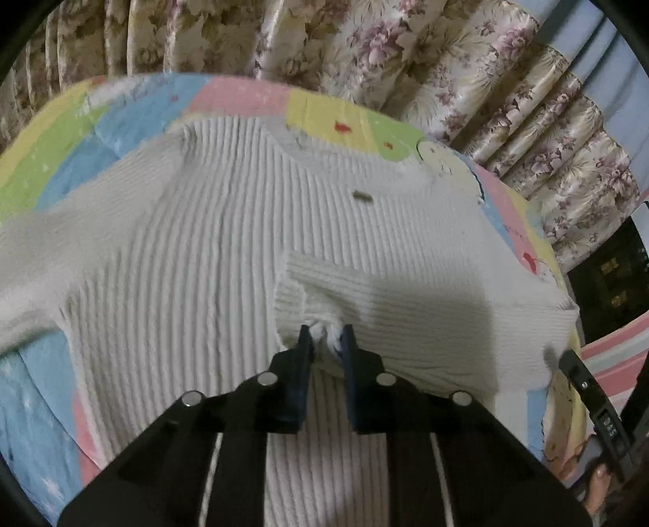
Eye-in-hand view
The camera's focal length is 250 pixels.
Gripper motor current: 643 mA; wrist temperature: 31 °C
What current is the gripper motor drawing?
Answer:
The gripper motor is drawing 643 mA.
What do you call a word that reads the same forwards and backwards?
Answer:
A palindrome
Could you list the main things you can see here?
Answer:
Sweater, colorful quilted cover, floral curtains, black grippers, hand
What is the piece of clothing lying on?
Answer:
It is lying on a colorful, padded cover with cartoon-like prints.
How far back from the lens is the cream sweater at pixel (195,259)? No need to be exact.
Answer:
about 0.13 meters
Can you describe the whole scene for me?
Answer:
A pale ribbed sweater is spread out on a colorful printed cover, with one sleeve folded across its front and held near a black gripper. Floral curtains hang in the background. At the right edge, part of another black device and someone's fingers are visible.
